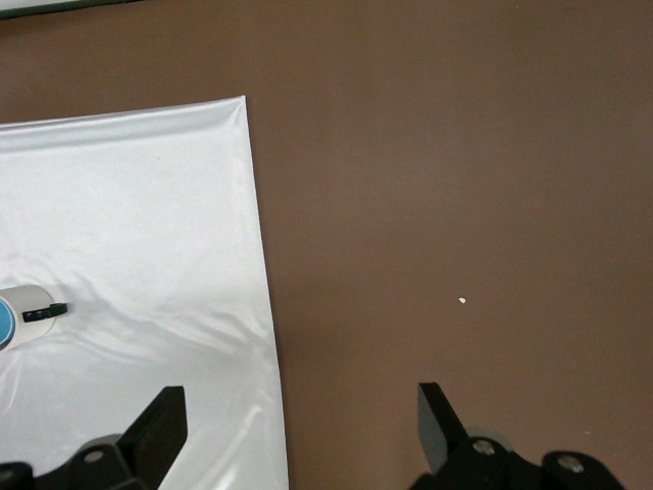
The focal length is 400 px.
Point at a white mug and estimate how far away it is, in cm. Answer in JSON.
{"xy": [28, 310], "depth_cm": 56.9}
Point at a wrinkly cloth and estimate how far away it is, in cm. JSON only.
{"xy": [130, 213], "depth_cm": 62.5}
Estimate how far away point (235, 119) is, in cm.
61.0
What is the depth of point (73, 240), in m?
0.629
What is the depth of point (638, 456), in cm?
62.6
